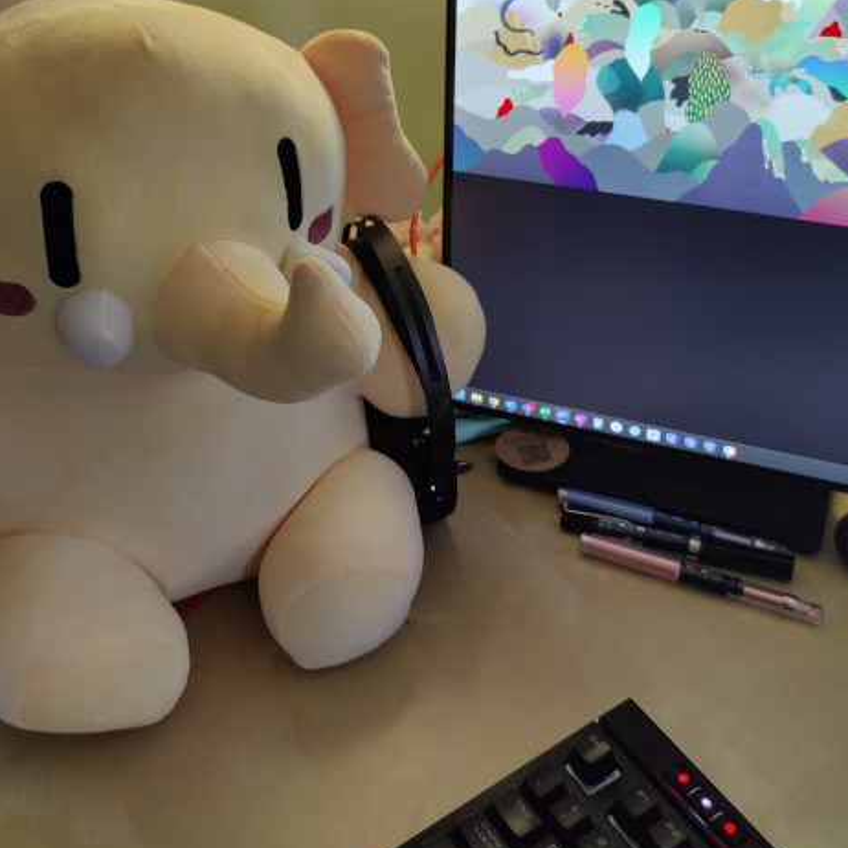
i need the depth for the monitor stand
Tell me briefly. About 0.99 m from the camera.
